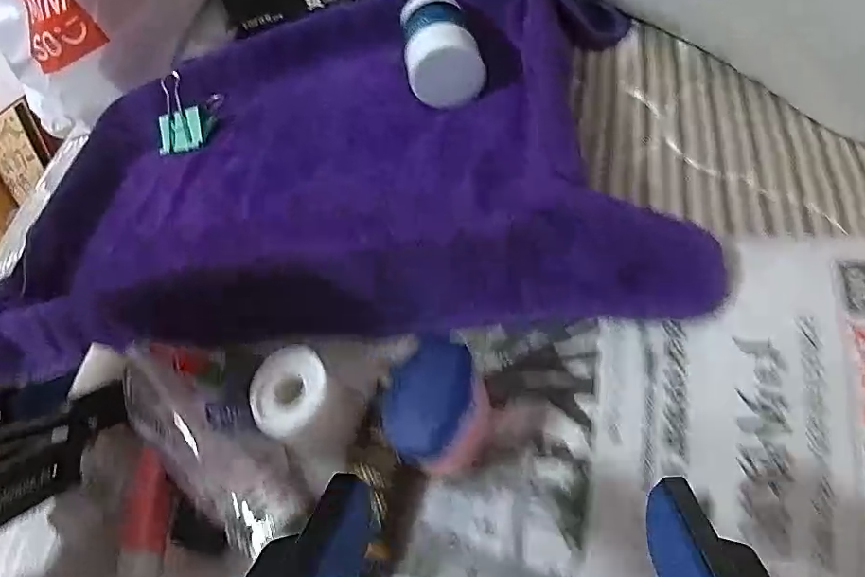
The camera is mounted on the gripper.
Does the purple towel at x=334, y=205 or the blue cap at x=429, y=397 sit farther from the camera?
The purple towel, I'd say.
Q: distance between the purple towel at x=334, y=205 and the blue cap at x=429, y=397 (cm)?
Roughly 13.3 centimetres.
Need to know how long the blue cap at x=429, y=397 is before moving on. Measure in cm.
Around 3.5 centimetres long.
